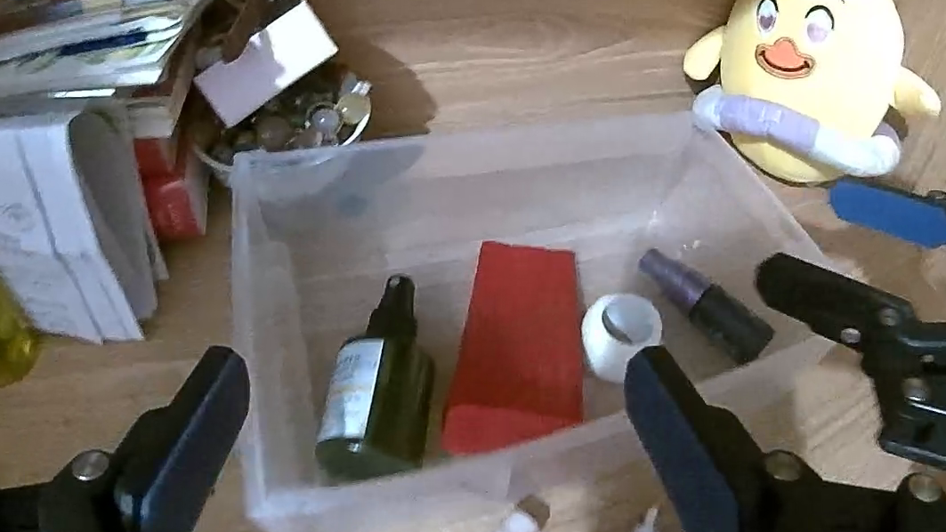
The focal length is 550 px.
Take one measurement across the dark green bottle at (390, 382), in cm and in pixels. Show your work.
True size ≈ 4.0 cm
Edge pixels: (331, 374), (432, 388)
Size in the image = √((432 - 331)² + (388 - 374)²) = 102 px
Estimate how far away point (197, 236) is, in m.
0.289
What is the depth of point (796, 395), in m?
0.240
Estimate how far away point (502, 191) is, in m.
0.294
